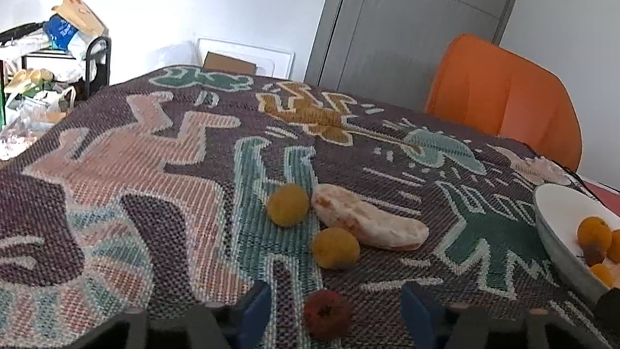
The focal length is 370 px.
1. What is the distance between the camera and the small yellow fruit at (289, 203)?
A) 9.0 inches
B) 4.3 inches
A
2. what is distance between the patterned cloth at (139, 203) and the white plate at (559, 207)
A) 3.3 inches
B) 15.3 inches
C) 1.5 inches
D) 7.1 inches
B
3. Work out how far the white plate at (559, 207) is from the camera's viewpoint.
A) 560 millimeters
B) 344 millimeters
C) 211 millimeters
B
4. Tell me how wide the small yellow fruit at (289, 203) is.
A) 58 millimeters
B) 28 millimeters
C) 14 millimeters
B
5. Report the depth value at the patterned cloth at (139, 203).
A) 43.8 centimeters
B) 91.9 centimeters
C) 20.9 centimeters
C
